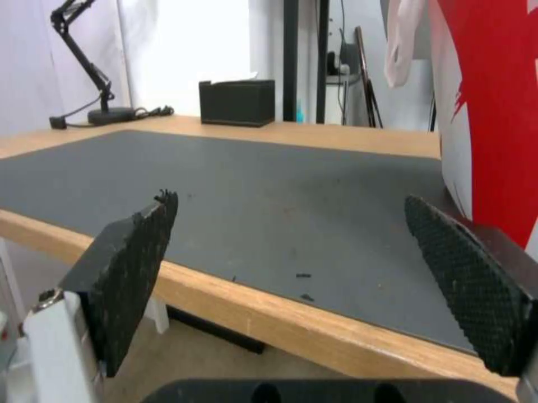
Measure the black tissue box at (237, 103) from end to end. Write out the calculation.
True span ≈ 22.6 cm
Endpoints: (200, 103), (274, 103)
Apparent span = 274 − 200 = 74 px
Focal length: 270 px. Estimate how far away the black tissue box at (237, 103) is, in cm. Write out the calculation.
Distance from the camera = focal length × true span / apparent span = 270 × 22.6 / 74 = 82.5 cm
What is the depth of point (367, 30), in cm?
275.2
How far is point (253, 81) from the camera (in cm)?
76.3
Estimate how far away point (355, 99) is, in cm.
274.4
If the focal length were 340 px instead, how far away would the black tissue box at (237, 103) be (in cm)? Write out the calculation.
Distance from the camera = focal length × true span / apparent span = 340 × 22.6 / 74 = 103.8 cm
